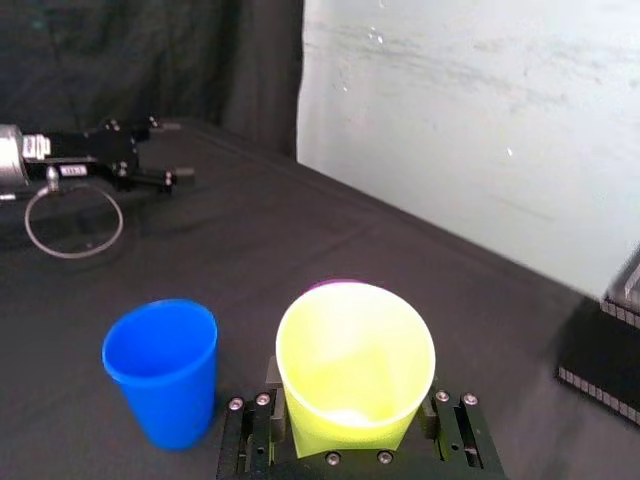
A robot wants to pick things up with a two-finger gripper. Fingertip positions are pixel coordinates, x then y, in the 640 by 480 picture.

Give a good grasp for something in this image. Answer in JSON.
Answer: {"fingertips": [[92, 394], [235, 350]]}

